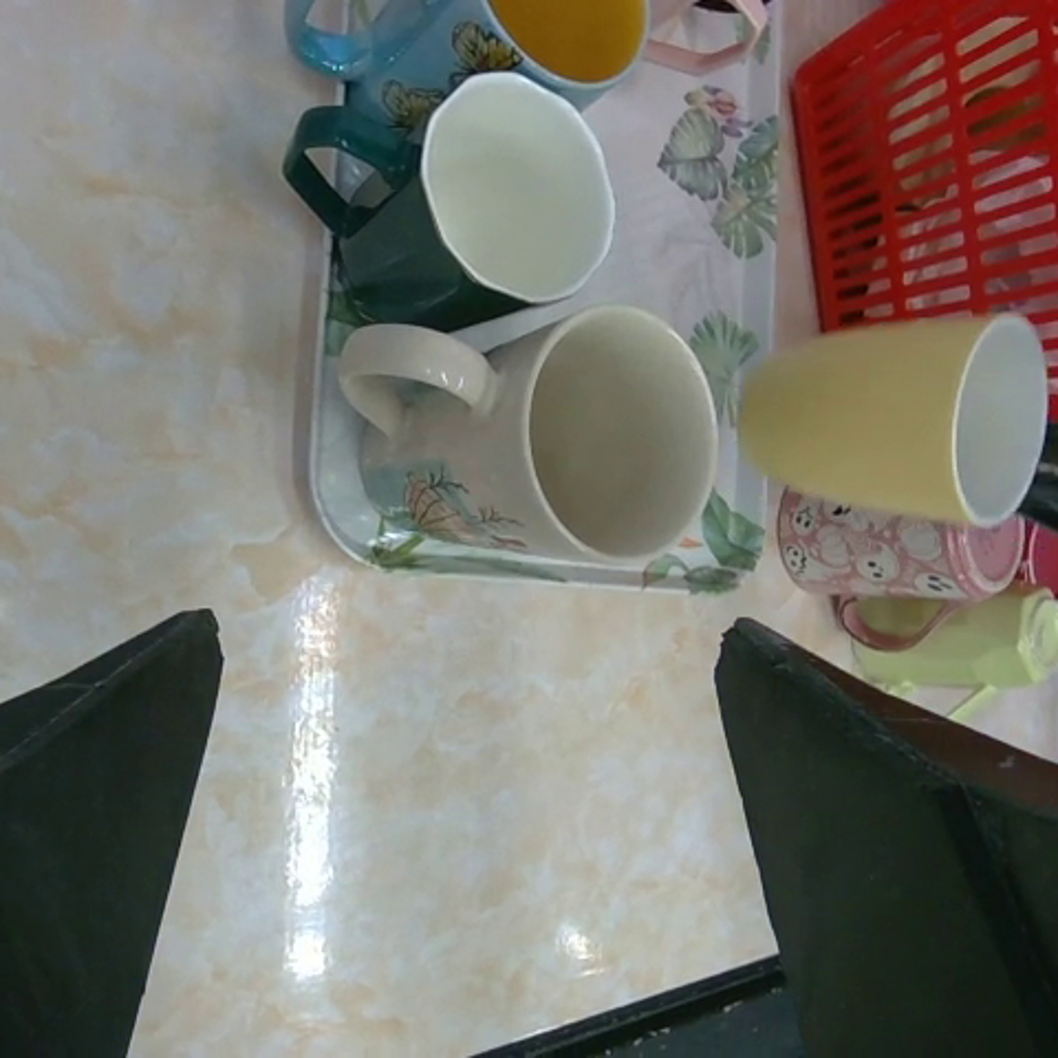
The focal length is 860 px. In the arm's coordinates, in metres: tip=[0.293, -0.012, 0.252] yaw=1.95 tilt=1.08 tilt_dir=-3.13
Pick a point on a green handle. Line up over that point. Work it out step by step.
Green handle: pixel (325, 126)
Going straight down, the gripper lands at: (143, 627)
Offset right in the picture ≈ 0.030 m
Offset up in the picture ≈ 0.170 m
Picture right, in the arm's axes = (cos(yaw), sin(yaw)) = (cos(1.95), sin(1.95)) = (-0.370, 0.929)
Picture up, in the arm's axes = (-sin(yaw), cos(yaw)) = (-0.929, -0.370)
Move = offset right · picture right + offset up · picture up = 0.030 · (-0.370, 0.929) + 0.170 · (-0.929, -0.370) = (-0.169, -0.035) m
New position = tip + move = (0.293, -0.012) + (-0.169, -0.035) = (0.124, -0.047) m
Distance to move = √((-0.169)² + (-0.035)²) = 0.173 m
Lined up before the move (within 0.02 m)? 0.173 ≥ 0.02, so no
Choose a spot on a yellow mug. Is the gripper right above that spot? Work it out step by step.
Yellow mug: pixel (918, 417)
Going straight down, the gripper lands at: (143, 627)
Offset right in the picture ≈ 0.230 m
Offset up in the picture ≈ 0.076 m
Picture right, in the arm's axes = (cos(yaw), sin(yaw)) = (cos(1.95), sin(1.95)) = (-0.370, 0.929)
Picture up, in the arm's axes = (-sin(yaw), cos(yaw)) = (-0.929, -0.370)
Move = offset right · picture right + offset up · picture up = 0.230 · (-0.370, 0.929) + 0.076 · (-0.929, -0.370) = (-0.156, 0.186) m
New position = tip + move = (0.293, -0.012) + (-0.156, 0.186) = (0.137, 0.174) m
Distance to move = √((-0.156)² + 0.186²) = 0.243 m
Lined up (within 0.02 m)? 0.243 ≥ 0.02, so no
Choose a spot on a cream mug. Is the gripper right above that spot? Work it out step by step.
Cream mug: pixel (569, 446)
Going straight down, the gripper lands at: (143, 627)
Offset right in the picture ≈ 0.162 m
Offset up in the picture ≈ 0.079 m
Picture right, in the arm's axes = (cos(yaw), sin(yaw)) = (cos(1.95), sin(1.95)) = (-0.370, 0.929)
Picture up, in the arm's axes = (-sin(yaw), cos(yaw)) = (-0.929, -0.370)
Move = offset right · picture right + offset up · picture up = 0.162 · (-0.370, 0.929) + 0.079 · (-0.929, -0.370) = (-0.133, 0.121) m
New position = tip + move = (0.293, -0.012) + (-0.133, 0.121) = (0.160, 0.109) m
Distance to move = √((-0.133)² + 0.121²) = 0.180 m
Lined up (within 0.02 m)? 0.180 ≥ 0.02, so no
